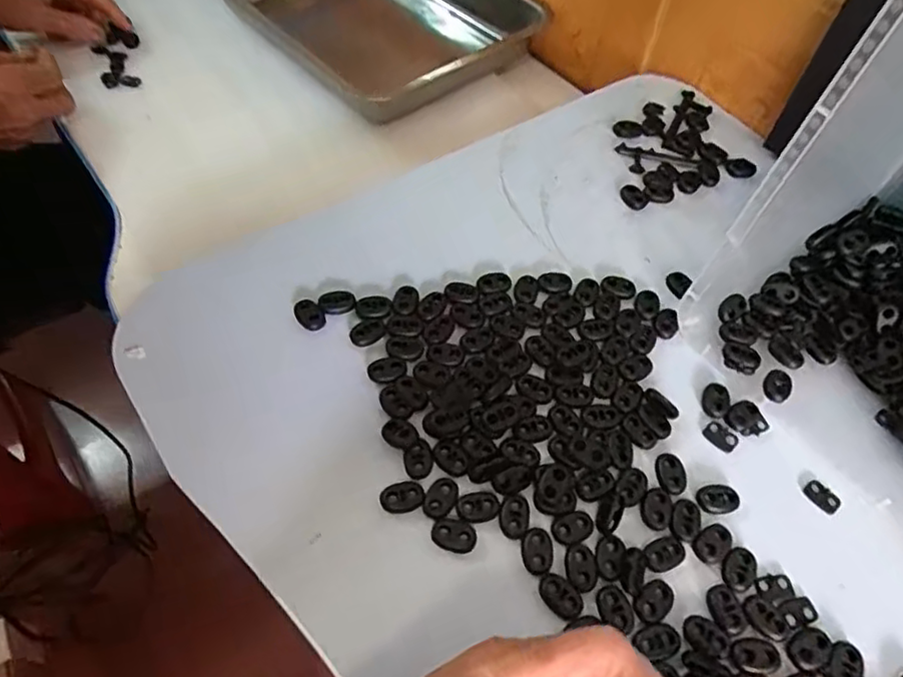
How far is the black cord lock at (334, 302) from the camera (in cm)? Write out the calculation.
Endpoints: (318, 305), (355, 298)
Real span ~ 2.2 cm
Apparent span = sqrt((355 - 318)**2 + (305 - 298)**2) = 38 px
Focal length ~ 620 px
Depth = focal length * real span / apparent span = 620 * 2.2 / 38 = 35.9 cm
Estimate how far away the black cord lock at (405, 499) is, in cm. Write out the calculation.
Endpoints: (379, 497), (425, 497)
Real span ~ 2.3 cm
Apparent span = 425 - 379 = 46 px
Depth = focal length * real span / apparent span = 620 * 2.3 / 46 = 31.0 cm
